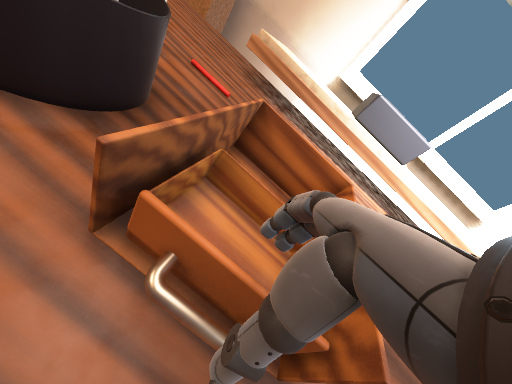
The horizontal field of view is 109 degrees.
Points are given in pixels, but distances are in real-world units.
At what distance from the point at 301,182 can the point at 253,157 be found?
0.410 feet

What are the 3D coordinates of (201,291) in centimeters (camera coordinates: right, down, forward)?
(-5.8, 10.5, 19.4)

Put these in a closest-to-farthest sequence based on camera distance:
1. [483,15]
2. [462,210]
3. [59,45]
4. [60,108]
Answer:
[59,45] → [60,108] → [483,15] → [462,210]

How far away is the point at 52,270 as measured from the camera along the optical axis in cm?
15.3

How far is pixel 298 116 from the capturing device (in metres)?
1.034

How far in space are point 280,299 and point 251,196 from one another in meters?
0.227

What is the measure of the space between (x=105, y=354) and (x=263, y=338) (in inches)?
6.04

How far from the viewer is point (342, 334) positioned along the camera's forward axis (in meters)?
0.178

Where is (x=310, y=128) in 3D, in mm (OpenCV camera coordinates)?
(308, -359, 1036)

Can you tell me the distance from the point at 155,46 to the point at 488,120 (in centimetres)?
189.8

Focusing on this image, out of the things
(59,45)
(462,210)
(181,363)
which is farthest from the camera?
(462,210)

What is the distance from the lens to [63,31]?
19.0cm

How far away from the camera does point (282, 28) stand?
1.315 meters

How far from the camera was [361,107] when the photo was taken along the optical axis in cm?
95.5

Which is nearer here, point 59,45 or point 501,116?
point 59,45

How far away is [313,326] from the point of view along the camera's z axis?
66 millimetres

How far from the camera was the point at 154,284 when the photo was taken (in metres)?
0.138

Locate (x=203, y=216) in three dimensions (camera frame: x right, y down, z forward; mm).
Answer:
(-76, 35, 265)

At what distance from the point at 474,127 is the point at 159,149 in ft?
6.259

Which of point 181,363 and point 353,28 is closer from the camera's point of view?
point 181,363

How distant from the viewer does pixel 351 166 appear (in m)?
1.090

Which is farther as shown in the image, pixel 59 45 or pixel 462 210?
pixel 462 210

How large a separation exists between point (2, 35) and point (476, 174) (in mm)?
2185
